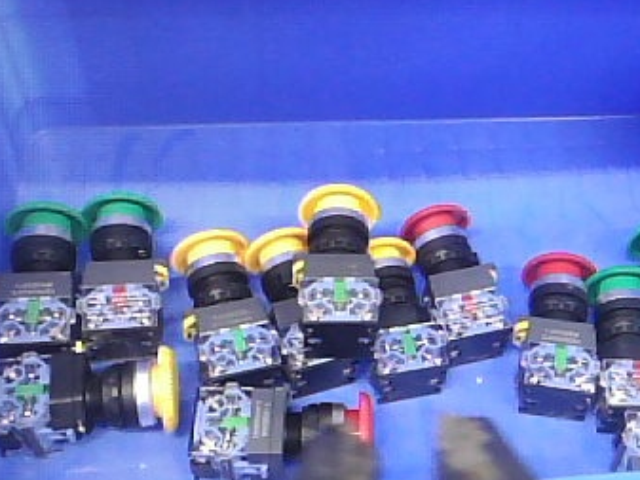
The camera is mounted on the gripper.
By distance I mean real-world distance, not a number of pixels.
As the crow flies, pixel (530, 61) to pixel (198, 260) is 22.1 cm.
Pixel (282, 156) sits 53.4 cm from the camera.
The distance between the lens and pixel (530, 61) is 52.4 cm.
